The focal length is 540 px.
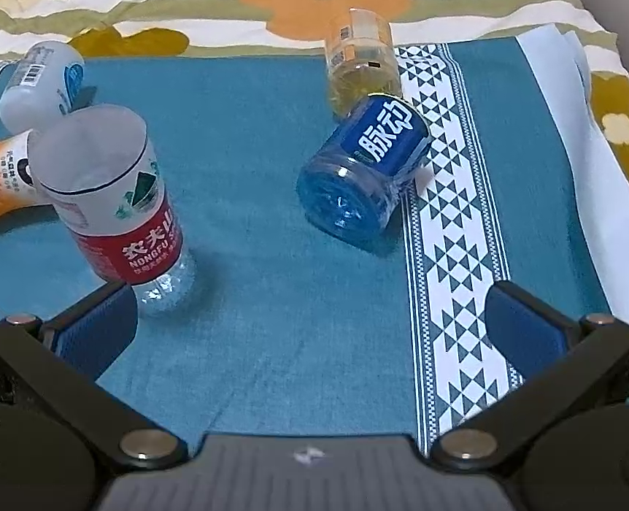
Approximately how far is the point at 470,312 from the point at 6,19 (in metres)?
0.973

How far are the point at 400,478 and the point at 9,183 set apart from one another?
1.225 ft

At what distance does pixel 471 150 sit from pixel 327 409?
0.768 ft

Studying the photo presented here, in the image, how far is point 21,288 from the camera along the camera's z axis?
34.9cm

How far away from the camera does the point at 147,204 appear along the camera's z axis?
270 mm

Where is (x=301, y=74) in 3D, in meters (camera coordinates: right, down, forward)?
(-0.011, -0.160, 0.467)

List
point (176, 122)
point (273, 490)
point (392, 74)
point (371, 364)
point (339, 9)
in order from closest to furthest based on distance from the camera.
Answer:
point (273, 490)
point (371, 364)
point (392, 74)
point (176, 122)
point (339, 9)

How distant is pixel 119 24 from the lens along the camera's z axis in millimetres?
819

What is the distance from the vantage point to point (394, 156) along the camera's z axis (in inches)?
13.47

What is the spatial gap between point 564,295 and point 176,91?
0.359 m

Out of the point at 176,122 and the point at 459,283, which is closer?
the point at 459,283

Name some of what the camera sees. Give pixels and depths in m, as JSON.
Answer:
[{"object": "blue cup", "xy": [363, 164], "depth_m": 0.332}]

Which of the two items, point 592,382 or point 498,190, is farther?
point 498,190

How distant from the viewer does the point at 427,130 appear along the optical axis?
14.39 inches

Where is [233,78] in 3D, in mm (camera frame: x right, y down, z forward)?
(-73, -157, 466)

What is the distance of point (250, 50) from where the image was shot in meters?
0.770

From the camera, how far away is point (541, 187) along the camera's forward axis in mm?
395

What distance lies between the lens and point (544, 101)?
1.460 ft
